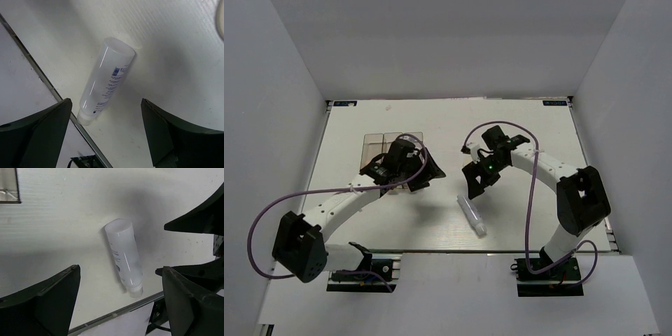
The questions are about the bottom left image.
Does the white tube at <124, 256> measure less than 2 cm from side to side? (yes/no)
No
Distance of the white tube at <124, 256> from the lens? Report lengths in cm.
About 30.3 cm from the camera.
